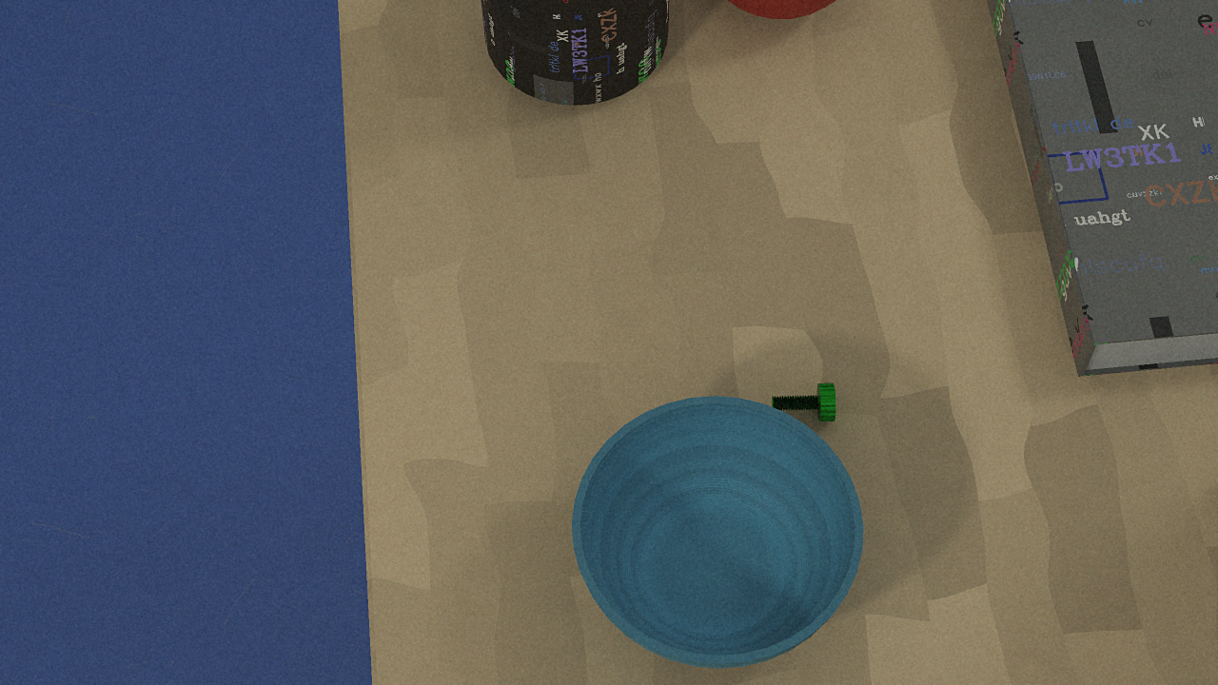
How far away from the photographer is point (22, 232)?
1.563 metres

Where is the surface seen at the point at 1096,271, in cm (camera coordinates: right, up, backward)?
(18.4, 2.7, -75.3)

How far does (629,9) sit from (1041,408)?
220mm

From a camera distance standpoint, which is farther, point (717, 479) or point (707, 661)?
point (717, 479)

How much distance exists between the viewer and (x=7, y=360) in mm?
1508

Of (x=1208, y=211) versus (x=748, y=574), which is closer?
(x=748, y=574)

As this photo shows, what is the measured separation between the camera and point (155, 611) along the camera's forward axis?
1408 millimetres

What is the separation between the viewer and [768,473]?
725mm

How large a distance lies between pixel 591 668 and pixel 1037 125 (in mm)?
279

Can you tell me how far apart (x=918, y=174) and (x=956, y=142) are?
23 millimetres

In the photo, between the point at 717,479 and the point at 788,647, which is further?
the point at 717,479

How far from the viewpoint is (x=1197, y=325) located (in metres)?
0.741

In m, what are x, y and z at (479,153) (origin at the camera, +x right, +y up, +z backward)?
(-0.053, 0.077, -0.814)

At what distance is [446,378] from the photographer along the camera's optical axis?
0.763 metres

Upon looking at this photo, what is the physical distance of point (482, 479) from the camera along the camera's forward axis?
0.742 m

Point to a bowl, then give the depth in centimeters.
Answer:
[717, 531], 72.7 centimeters

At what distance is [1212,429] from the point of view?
74.9cm

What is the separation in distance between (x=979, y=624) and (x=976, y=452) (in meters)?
0.068
